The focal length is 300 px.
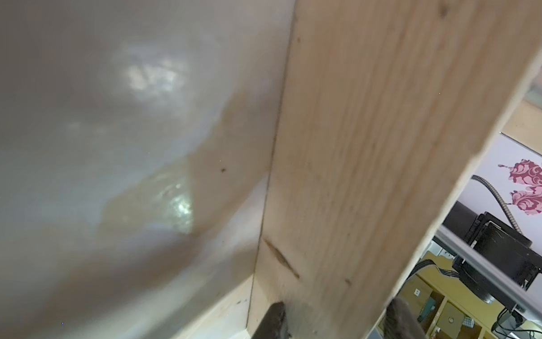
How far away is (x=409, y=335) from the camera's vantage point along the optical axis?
73mm

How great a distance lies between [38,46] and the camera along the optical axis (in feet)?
0.12

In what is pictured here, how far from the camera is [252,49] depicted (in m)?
0.05

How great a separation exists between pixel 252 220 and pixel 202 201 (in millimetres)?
23

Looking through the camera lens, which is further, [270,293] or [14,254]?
[270,293]

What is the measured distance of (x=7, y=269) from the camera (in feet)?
0.16

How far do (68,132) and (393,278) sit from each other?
5.9 centimetres

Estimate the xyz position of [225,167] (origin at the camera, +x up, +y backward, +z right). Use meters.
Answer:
(0.001, -0.067, -0.009)

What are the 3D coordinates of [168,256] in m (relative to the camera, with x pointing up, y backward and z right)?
(-0.017, -0.070, -0.021)

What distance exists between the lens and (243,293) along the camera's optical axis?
0.11 m

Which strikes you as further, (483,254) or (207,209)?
(483,254)

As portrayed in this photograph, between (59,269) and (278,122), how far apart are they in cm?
4.4

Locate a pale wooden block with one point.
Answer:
(388, 101)

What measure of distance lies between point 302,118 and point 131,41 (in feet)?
0.11

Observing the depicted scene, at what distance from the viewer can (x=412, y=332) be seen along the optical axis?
74mm

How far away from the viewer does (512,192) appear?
58.6 centimetres

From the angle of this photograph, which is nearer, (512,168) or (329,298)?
(329,298)

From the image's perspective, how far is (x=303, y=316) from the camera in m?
0.09
